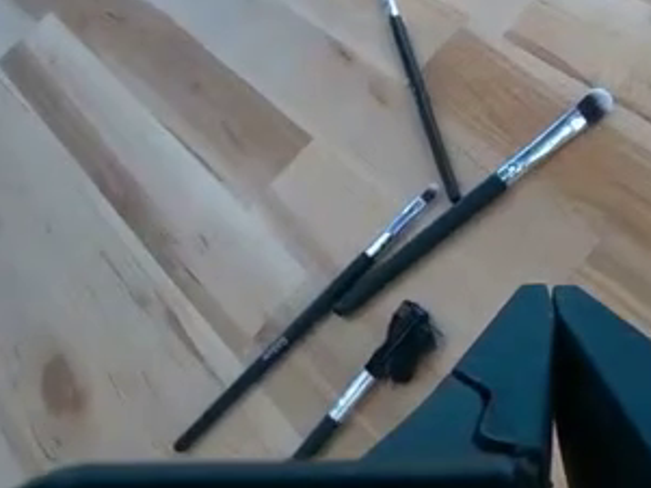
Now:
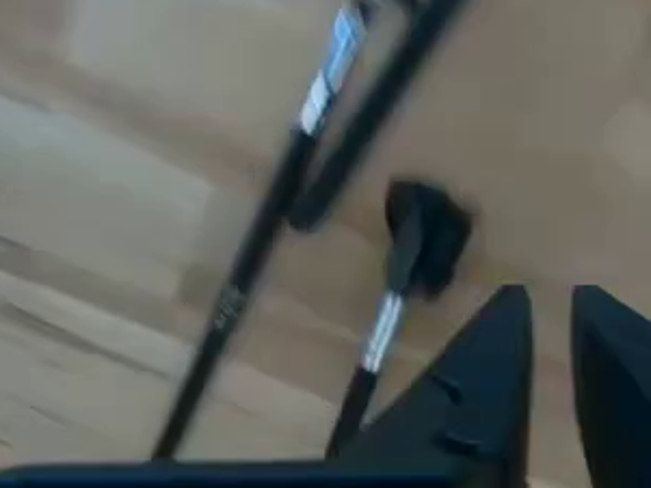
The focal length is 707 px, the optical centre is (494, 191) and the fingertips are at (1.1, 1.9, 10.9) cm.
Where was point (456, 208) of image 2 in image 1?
[430, 325]
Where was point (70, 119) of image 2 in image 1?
[257, 218]
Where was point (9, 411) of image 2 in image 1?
[134, 377]
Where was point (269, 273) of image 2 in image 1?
[307, 336]
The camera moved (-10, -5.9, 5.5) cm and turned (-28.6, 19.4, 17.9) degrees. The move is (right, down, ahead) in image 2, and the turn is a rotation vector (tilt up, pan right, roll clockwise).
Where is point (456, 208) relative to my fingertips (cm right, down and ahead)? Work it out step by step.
Same point in image 1: (430, 325)
Lens distortion: small
Corrected for the turn = (430, 325) rotated by (28.6, -19.4, -17.9) degrees = (156, 19)
Disparity in x = 156 − 456 = -300 px
Pixels from centre = 156 − 494 = -338 px
Depth = (focal length × move right − pixels from centre × move ahead) / disparity = (707 × (-10) − (-338) × 5.5) / (-300) = (-7070 − (-1859)) / (-300) = -5211 / (-300) = 17.4 cm
Right of the camera = (x − centre x) × depth / focal length = (456 − 494) × 17.4 / 707 = -0.9 cm
Down from the camera = (y − centre y) × depth / focal length = (208 − 191) × 17.4 / 707 = 0.4 cm
From the fingertips = (right, down, depth) − fingertips = (-0.9, 0.4, 17.4) − (1.1, 1.9, 10.9) = (-2.0, -1.5, 6.5) cm
Would closing now pinch that exact spot? no
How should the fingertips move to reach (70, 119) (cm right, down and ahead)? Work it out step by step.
Same point in image 1: (257, 218)
Lens distortion: small
Corrected for the turn = (257, 218) rotated by (28.6, -19.4, -17.9) degrees = (-136, -45)
Disparity in x = -136 − 70 = -206 px
Pixels from centre = -136 − 494 = -630 px
Depth = (focal length × move right − pixels from centre × move ahead) / disparity = (707 × (-10) − (-630) × 5.5) / (-206) = (-7070 − (-3465)) / (-206) = -3605 / (-206) = 17.5 cm
Right of the camera = (x − centre x) × depth / focal length = (70 − 494) × 17.5 / 707 = -10.5 cm
Down from the camera = (y − centre y) × depth / focal length = (119 − 191) × 17.5 / 707 = -1.8 cm
From the fingertips = (right, down, depth) − fingertips = (-10.5, -1.8, 17.5) − (1.1, 1.9, 10.9) = (-11.6, -3.7, 6.6) cm
Would closing now pinch that exact spot? no
